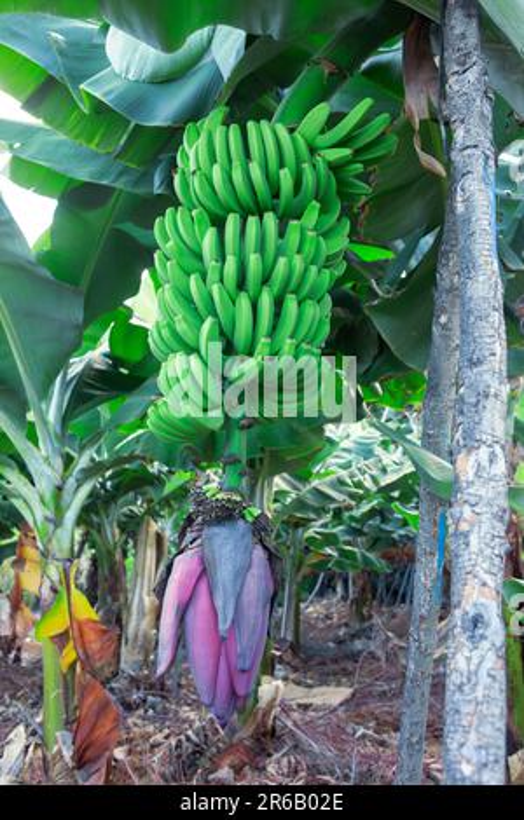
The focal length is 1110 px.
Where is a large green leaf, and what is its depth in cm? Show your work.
Pixel: (173, 91)
Edge pixels: (103, 102), (240, 56)
Span in pixels = √((240 - 103)² + (102 - 56)²) = 145 px
Physical span ≈ 35.1 cm
Distance = focal length × physical span / span in pixels = 1110 × 35.1 / 145 = 268.7 cm
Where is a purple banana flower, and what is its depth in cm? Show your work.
Pixel: (219, 615)
Edge pixels: (220, 723), (224, 522)
Span in pixels = √((224 - 220)² + (723 - 522)²) = 201 px
Physical span ≈ 37.5 cm
Distance = focal length × physical span / span in pixels = 1110 × 37.5 / 201 = 207.1 cm
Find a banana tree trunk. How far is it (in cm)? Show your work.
Pixel: (428, 510)
Edge pixels: (413, 782), (449, 196)
Span in pixels = √((449 - 413)² + (782 - 196)²) = 587 px
Physical span ≈ 134.9 cm
Distance = focal length × physical span / span in pixels = 1110 × 134.9 / 587 = 255.1 cm
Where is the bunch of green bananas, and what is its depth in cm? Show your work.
Pixel: (254, 246)
Edge pixels: (159, 435), (324, 103)
Span in pixels = √((324 - 159)² + (435 - 103)²) = 371 px
Physical span ≈ 78.2 cm
Distance = focal length × physical span / span in pixels = 1110 × 78.2 / 371 = 234.0 cm
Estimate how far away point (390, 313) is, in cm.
312.2
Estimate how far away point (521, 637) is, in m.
3.287
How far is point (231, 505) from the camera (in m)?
2.164
